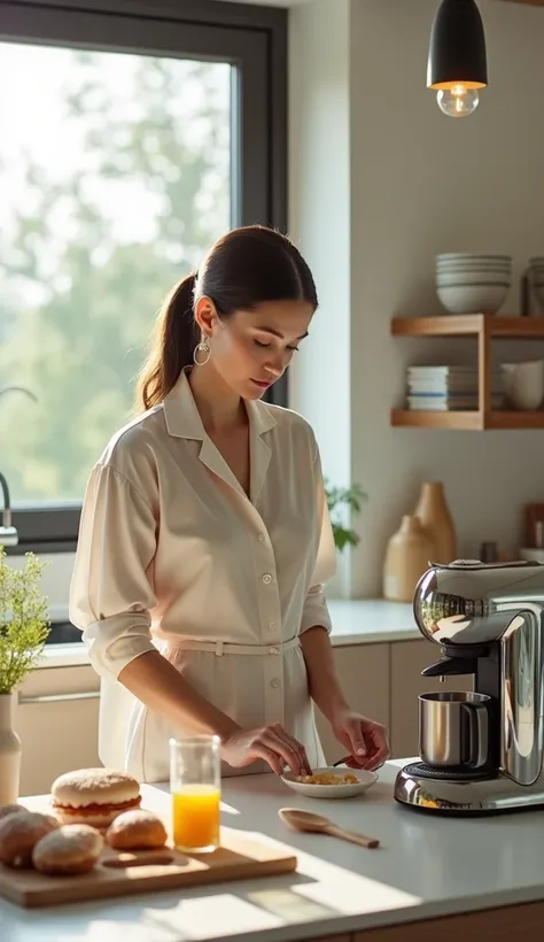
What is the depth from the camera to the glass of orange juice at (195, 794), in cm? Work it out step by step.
Edge pixels: (194, 736), (194, 852)
Physical span across the view ≈ 13.6 cm
Span in the image = 852 - 736 = 116 px
Focal length ≈ 1520 px
Depth = focal length · physical span / span in the image = 1520 · 13.6 / 116 = 178.2 cm
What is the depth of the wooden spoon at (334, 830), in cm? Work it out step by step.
Edge pixels: (279, 815), (378, 841)
Physical span across the view ≈ 12.7 cm
Span in the image = √((378 - 279)² + (841 - 815)²) = 102 px
Depth = focal length · physical span / span in the image = 1520 · 12.7 / 102 = 189.3 cm
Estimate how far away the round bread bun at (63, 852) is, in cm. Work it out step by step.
Edge pixels: (32, 850), (102, 849)
Physical span across the view ≈ 7.6 cm
Span in the image = √((102 - 32)² + (850 - 849)²) = 70 px
Depth = focal length · physical span / span in the image = 1520 · 7.6 / 70 = 165.0 cm
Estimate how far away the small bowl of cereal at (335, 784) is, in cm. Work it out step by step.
Edge pixels: (287, 785), (377, 775)
Physical span across the view ≈ 12.4 cm
Span in the image = √((377 - 287)² + (785 - 775)²) = 91 px
Depth = focal length · physical span / span in the image = 1520 · 12.4 / 91 = 207.1 cm
